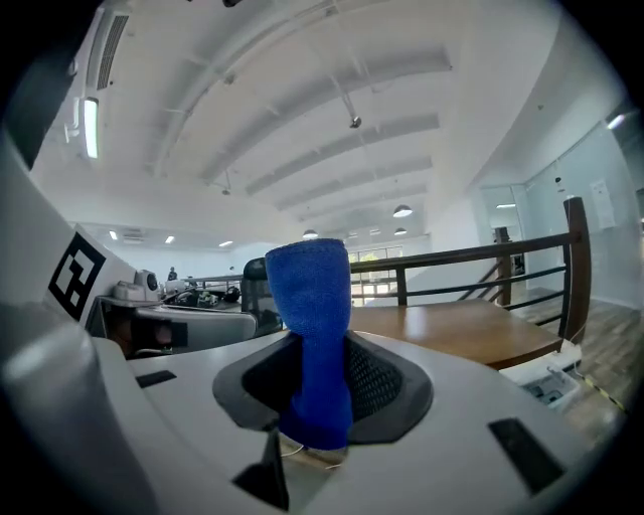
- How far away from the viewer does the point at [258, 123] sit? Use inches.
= 81.8
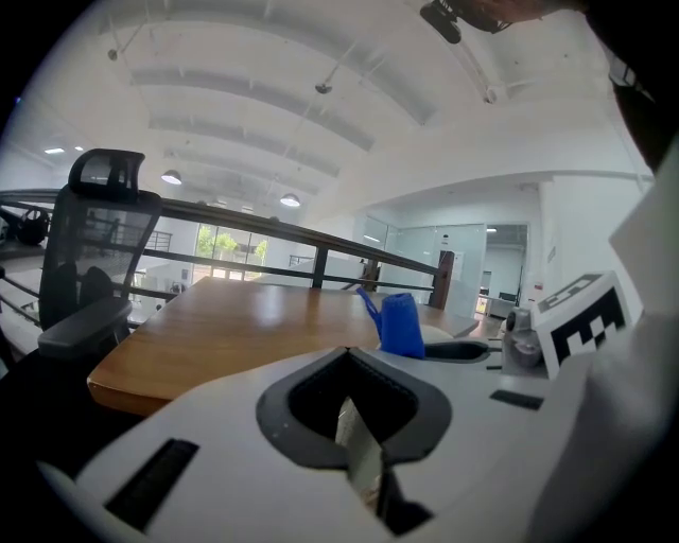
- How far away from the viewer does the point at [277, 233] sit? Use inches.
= 27.6
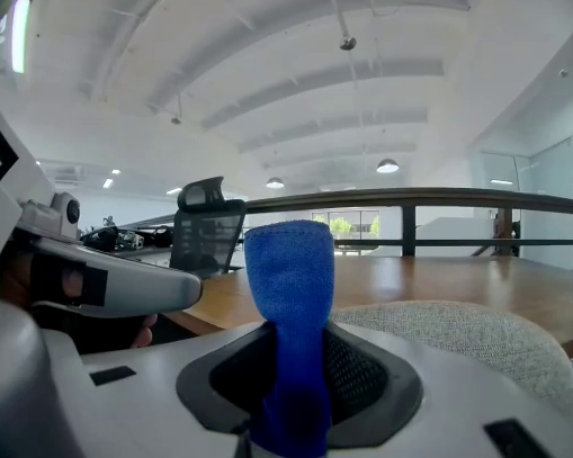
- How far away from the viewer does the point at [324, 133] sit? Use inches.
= 162.1
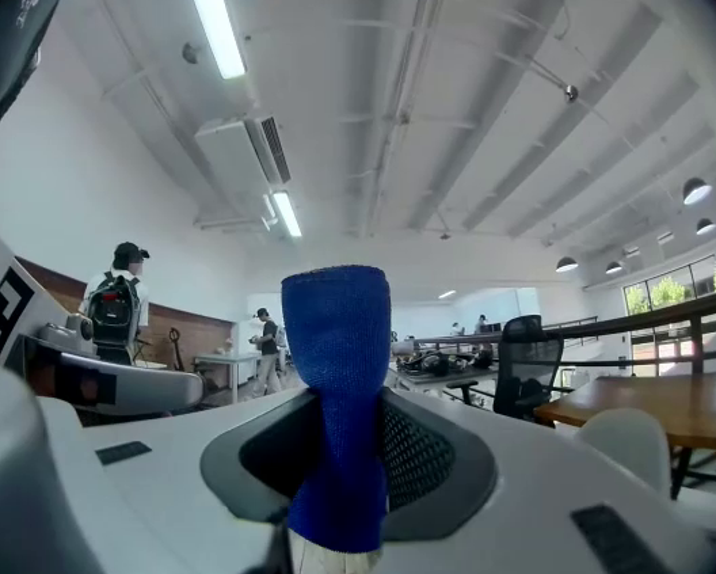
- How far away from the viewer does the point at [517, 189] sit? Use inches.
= 127.6
